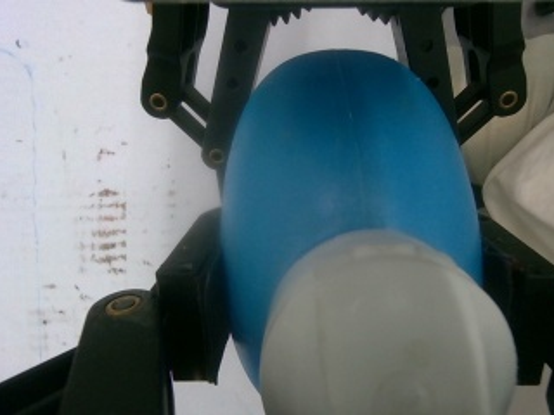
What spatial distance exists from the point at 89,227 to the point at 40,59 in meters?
0.145

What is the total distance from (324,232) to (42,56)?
14.01 inches

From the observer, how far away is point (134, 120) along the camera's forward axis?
0.321m

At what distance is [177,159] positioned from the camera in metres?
0.320

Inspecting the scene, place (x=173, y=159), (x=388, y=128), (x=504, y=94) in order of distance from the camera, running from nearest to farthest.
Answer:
(x=388, y=128), (x=504, y=94), (x=173, y=159)

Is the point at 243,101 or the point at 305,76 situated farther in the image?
the point at 243,101

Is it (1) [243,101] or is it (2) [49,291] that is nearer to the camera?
(1) [243,101]

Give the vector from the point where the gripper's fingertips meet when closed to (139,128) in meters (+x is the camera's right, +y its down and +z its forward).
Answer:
(-0.132, -0.073, 0.209)

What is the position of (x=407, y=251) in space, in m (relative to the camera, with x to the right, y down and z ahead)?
(0.019, 0.007, 0.054)

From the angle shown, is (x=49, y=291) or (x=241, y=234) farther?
(x=49, y=291)

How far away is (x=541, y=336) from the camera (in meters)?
0.068

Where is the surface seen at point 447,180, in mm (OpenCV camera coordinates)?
(32, -5, 68)

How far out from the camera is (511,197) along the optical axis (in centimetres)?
36.3

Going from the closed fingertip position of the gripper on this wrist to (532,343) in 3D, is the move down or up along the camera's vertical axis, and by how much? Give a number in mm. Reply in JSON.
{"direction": "down", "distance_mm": 19}

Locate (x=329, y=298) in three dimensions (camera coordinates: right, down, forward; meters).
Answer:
(0.007, 0.012, 0.050)

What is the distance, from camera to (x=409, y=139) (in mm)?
66

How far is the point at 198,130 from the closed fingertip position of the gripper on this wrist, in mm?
53

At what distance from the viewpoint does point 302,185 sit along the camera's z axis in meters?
0.065

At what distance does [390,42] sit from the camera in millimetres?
300

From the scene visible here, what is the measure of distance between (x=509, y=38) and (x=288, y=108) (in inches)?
2.61

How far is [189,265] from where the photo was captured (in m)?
0.073

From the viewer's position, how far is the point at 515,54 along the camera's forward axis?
9.4cm

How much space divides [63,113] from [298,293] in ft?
1.115

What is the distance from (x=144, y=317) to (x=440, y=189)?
0.188 ft

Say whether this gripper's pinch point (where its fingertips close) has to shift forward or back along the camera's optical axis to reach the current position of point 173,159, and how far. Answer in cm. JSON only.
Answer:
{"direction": "forward", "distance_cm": 20.8}

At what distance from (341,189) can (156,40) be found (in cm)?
6.7

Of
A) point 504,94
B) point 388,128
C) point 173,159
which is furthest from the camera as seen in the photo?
point 173,159
